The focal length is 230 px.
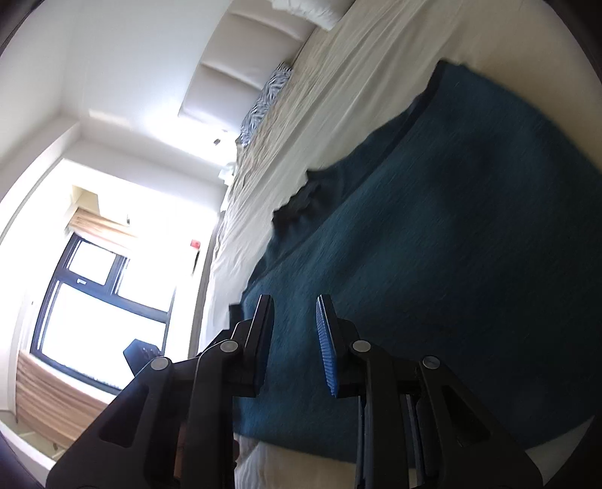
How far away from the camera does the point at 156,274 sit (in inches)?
95.53

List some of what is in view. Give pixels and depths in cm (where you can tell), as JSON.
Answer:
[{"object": "sweater", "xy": [452, 245], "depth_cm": 10.1}, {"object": "window", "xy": [94, 300]}]

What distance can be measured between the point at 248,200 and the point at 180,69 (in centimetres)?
165.3

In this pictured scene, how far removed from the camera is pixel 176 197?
6.649 feet

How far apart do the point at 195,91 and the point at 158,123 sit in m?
0.584

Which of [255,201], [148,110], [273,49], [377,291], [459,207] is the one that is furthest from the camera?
[148,110]

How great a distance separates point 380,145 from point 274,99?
4.310 ft

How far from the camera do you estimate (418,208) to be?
0.126m

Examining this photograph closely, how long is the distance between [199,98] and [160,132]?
25.24 inches

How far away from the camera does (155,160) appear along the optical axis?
2.024 metres

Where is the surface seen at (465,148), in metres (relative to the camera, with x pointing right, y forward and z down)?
(0.097, 0.103, -0.057)

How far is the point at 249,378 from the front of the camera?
6.2 cm

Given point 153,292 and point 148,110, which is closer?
point 148,110

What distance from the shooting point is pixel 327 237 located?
0.207m

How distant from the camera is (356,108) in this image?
10.78 inches

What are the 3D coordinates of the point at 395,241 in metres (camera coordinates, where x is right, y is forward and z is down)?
(0.060, 0.136, -0.002)

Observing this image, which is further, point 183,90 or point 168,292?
point 168,292

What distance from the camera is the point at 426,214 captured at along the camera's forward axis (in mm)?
120
